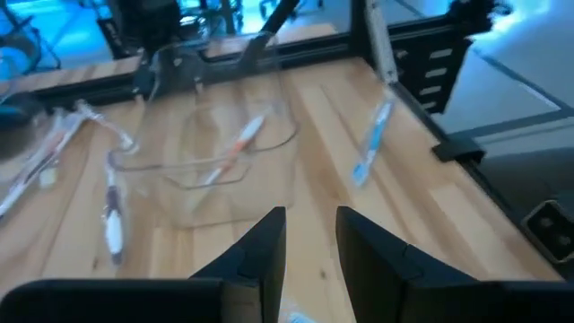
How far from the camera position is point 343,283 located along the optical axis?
262 millimetres

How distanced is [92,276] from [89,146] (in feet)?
0.76

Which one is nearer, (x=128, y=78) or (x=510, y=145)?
(x=128, y=78)

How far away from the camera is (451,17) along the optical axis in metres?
0.58

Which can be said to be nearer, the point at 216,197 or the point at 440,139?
the point at 216,197

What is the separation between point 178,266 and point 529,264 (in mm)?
328

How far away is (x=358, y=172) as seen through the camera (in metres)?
0.34

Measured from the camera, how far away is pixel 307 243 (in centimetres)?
29.4

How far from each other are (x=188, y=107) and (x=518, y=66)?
238.3cm

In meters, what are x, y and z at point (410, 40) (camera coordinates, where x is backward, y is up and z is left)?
(-0.552, 0.236, -0.232)

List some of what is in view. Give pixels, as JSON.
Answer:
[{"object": "orange-red toothbrush", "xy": [231, 154]}]

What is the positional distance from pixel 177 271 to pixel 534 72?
2.51 meters

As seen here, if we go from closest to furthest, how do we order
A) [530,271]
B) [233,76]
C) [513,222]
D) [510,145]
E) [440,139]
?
[530,271] < [513,222] < [440,139] < [233,76] < [510,145]

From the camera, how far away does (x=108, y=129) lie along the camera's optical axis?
464 mm

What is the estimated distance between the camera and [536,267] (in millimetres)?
256

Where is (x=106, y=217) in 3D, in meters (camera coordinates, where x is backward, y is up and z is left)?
(-0.339, -0.063, 0.215)

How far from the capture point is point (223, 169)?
277mm

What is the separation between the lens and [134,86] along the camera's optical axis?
1.653 feet
